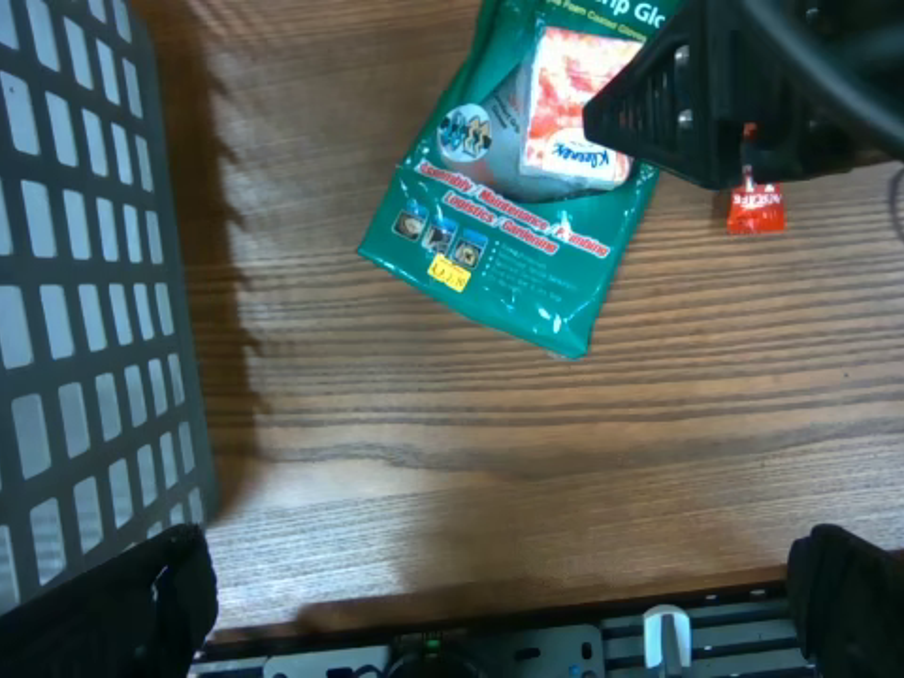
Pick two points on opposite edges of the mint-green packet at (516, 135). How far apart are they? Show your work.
Real span ≈ 12.5 cm
Edge pixels: (440, 104), (652, 192)
Span in the image = √((652 - 440)² + (192 - 104)²) = 230 px
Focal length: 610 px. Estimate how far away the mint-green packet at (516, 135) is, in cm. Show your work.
Depth = focal length · real span / span in the image = 610 · 12.5 / 230 = 33.2 cm
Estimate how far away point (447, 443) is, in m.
0.37
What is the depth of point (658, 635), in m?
0.35
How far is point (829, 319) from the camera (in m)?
0.36
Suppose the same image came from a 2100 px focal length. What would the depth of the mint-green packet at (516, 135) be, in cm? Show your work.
Depth = focal length · real span / span in the image = 2100 · 12.5 / 230 = 114.1 cm
